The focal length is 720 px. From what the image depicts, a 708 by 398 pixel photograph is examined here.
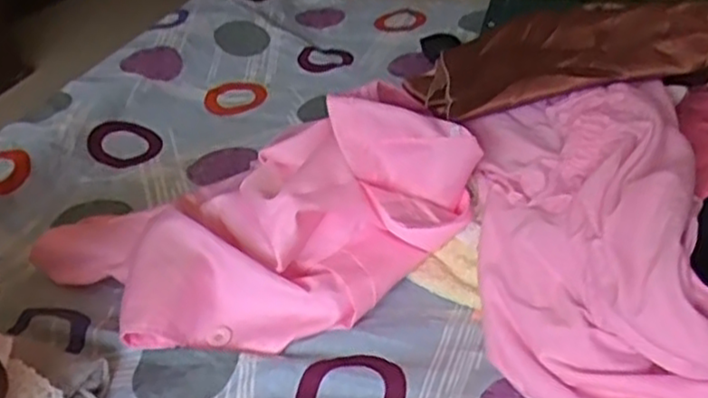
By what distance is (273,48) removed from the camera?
3.718 ft

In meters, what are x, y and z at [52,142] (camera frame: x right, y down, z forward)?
(-0.370, -0.069, 0.888)

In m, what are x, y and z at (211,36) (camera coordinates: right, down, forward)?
(-0.222, -0.253, 1.129)

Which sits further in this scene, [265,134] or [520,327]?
[265,134]

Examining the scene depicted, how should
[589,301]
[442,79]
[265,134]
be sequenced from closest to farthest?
[589,301] → [442,79] → [265,134]

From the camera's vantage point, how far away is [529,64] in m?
0.756

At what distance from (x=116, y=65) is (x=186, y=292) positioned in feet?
1.646

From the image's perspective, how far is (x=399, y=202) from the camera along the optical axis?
67.9 centimetres

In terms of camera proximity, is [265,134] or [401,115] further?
[265,134]

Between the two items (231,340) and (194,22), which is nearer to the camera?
(231,340)

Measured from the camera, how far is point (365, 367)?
627mm

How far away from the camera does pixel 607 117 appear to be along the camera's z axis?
0.637 m

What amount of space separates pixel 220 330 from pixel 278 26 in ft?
2.130

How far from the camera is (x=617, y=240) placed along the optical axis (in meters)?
0.539

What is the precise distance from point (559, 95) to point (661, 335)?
294mm

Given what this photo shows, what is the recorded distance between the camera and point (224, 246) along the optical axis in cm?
68.2

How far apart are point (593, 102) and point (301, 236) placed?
29.8 cm

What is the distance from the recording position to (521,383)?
59.4 cm

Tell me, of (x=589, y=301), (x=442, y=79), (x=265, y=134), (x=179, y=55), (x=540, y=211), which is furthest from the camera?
(x=179, y=55)

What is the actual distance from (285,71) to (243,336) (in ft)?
1.716

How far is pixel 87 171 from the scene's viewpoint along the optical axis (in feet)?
2.914

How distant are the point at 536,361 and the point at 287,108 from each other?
553 millimetres

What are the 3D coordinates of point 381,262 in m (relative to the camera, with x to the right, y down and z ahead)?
(0.028, 0.065, 0.739)
